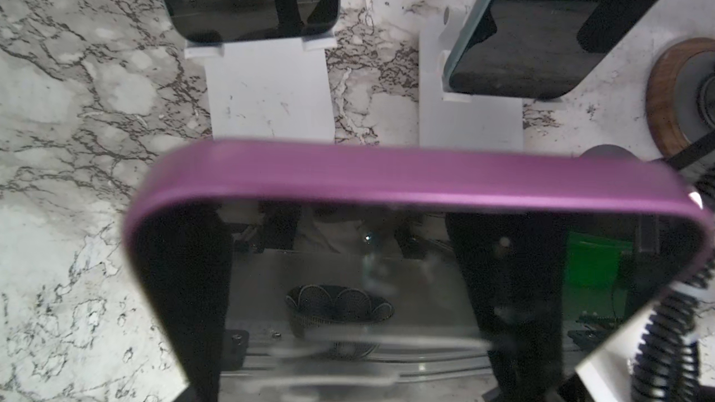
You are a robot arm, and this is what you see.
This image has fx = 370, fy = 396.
if the gripper shifts left, is it moving toward the white stand seen at (266, 80)? (Y/N)
Answer:
Y.
Would moving the gripper ahead by 10 centimeters carry its fingertips past the white stand seen at (266, 80)? (Y/N)
Answer:
N.
